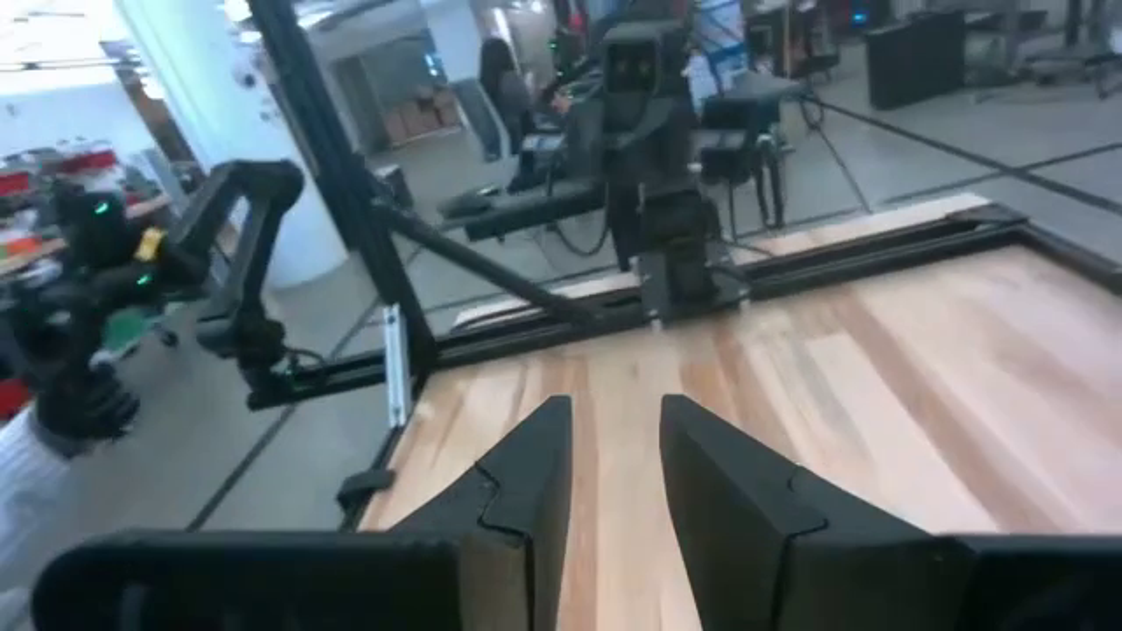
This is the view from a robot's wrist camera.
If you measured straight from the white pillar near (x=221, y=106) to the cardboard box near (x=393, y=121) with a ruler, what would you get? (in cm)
131.0 centimeters
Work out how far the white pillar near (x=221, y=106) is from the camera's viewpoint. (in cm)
368.3 centimeters
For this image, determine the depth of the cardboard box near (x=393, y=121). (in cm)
466.5 centimeters
